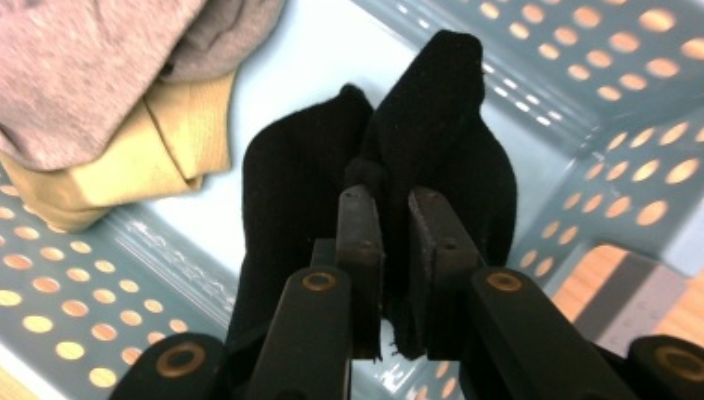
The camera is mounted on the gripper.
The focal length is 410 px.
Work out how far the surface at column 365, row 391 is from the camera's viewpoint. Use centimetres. 20 centimeters.
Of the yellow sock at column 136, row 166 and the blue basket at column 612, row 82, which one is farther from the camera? The yellow sock.
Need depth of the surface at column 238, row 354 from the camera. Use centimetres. 7 centimeters.
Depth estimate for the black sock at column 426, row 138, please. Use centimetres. 12 centimeters.
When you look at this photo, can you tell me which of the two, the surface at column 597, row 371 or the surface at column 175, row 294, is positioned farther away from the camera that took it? The surface at column 175, row 294.
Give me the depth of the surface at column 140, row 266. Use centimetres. 20 centimeters.
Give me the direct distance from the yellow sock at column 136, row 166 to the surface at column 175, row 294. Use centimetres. 7 centimeters.
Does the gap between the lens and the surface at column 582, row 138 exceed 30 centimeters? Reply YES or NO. NO.
